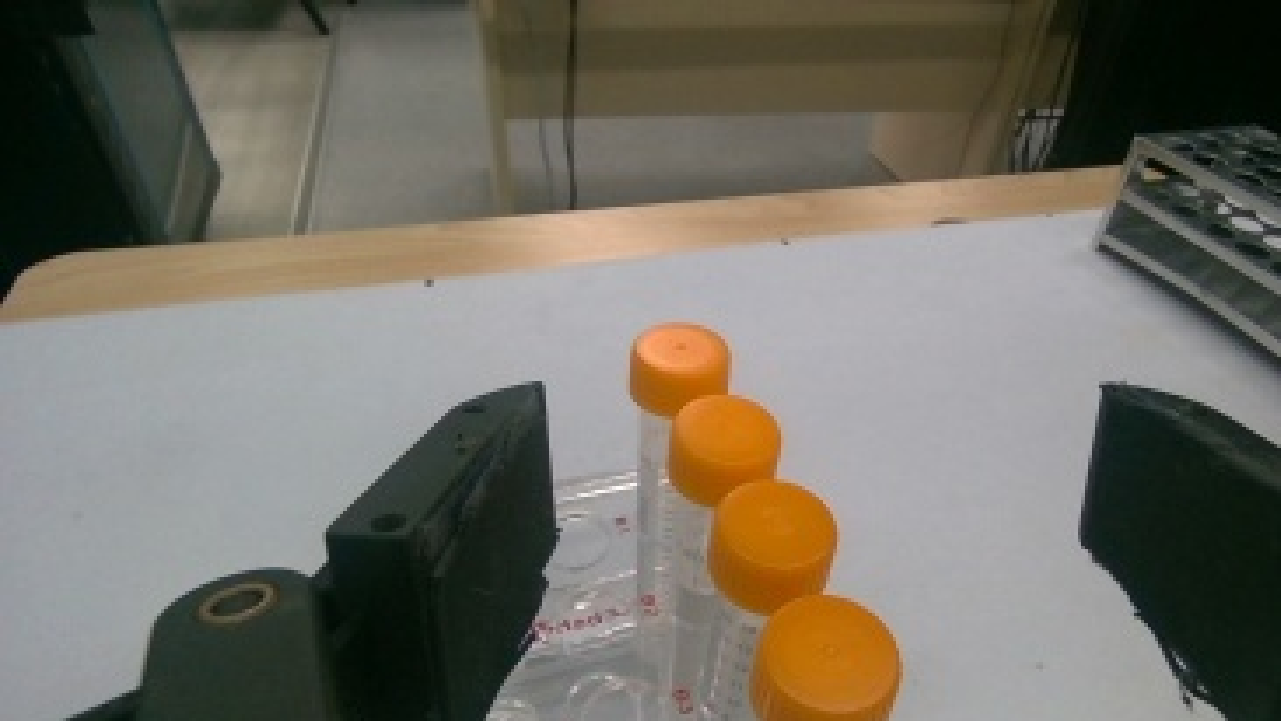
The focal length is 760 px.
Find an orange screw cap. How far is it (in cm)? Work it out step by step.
Position in the image: (677, 358)
Opposite edges: (631, 369), (726, 369)
Size in the image = 726 - 631 = 95 px
Real size ≈ 1.9 cm
Depth = focal length · real size / size in the image = 760 · 1.9 / 95 = 15.2 cm
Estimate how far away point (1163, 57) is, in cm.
124.5
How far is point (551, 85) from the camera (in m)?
1.406
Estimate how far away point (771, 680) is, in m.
0.104
